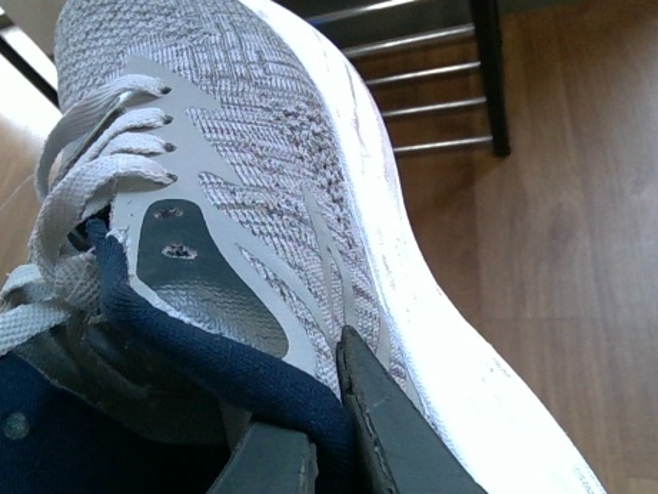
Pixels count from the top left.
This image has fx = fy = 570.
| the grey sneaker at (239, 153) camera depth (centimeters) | 13.2 |
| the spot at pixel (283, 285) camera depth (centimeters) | 9.7 |
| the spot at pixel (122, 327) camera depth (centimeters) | 8.2 |
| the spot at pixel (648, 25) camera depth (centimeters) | 70.0 |
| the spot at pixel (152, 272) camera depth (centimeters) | 9.1 |
